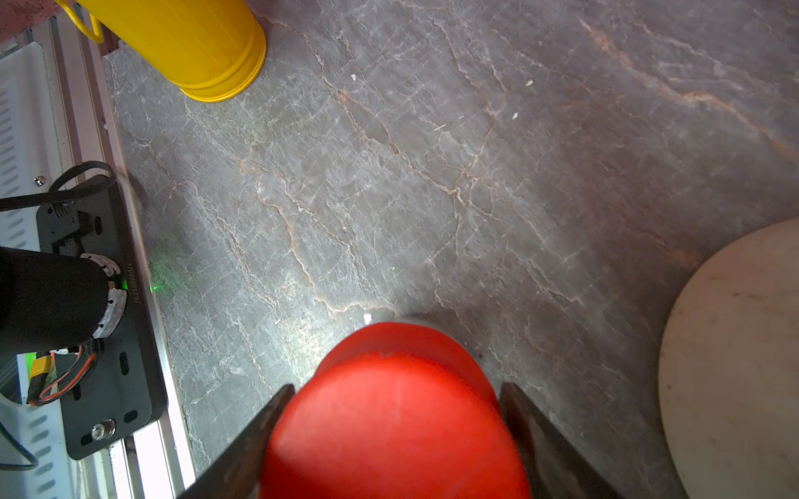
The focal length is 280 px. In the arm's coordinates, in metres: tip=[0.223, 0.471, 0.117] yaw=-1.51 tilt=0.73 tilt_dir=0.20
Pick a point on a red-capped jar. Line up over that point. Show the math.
Red-capped jar: at (390, 436)
Where the gripper would land: (396, 404)
Offset right in the image: about 0.002 m
Offset up in the image: about 0.002 m
Image right, in the arm's axes = (cos(yaw), sin(yaw)) = (cos(-1.51), sin(-1.51)) = (0.061, -0.998)
Image up, in the arm's axes = (-sin(yaw), cos(yaw)) = (0.998, 0.061)
Move = offset right * image right + offset up * image up = 0.002 * (0.061, -0.998) + 0.002 * (0.998, 0.061) = (0.002, -0.002) m
New position = tip + move = (0.223, 0.471) + (0.002, -0.002) = (0.225, 0.469) m
Distance to move = sqrt(0.002^2 + (-0.002)^2) = 0.003 m
Lined up before the move (within 0.02 m)? 0.003 < 0.02, so yes
